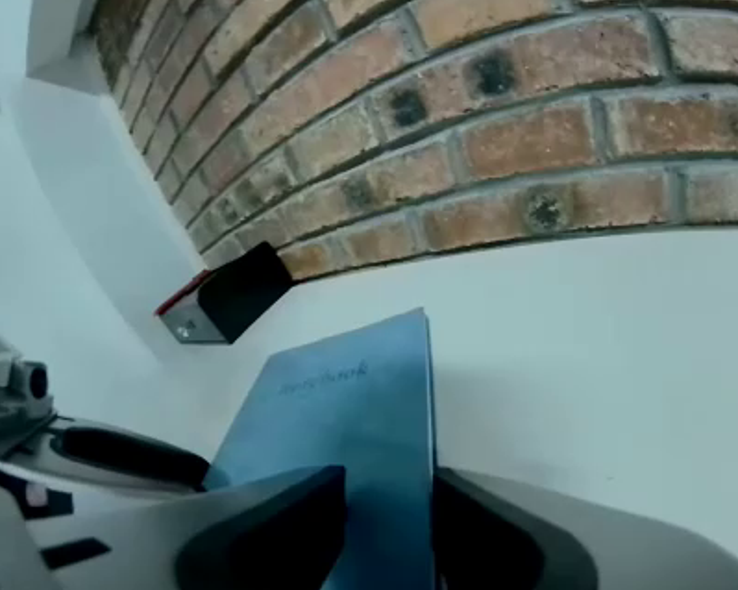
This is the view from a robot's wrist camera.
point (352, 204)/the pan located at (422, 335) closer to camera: not in the image
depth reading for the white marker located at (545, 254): not found
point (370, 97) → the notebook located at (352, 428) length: 27.3 centimeters
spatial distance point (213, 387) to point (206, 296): 11.8 centimeters
